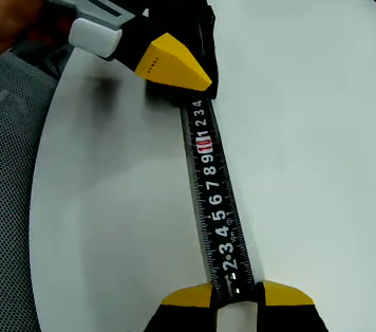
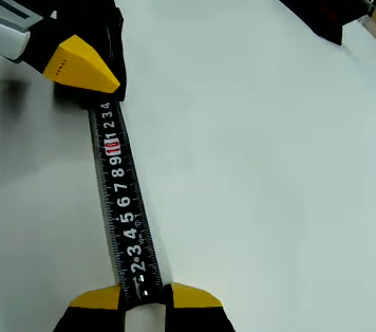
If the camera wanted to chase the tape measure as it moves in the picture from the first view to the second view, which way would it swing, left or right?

left

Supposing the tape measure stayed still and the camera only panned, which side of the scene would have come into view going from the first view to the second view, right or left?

right

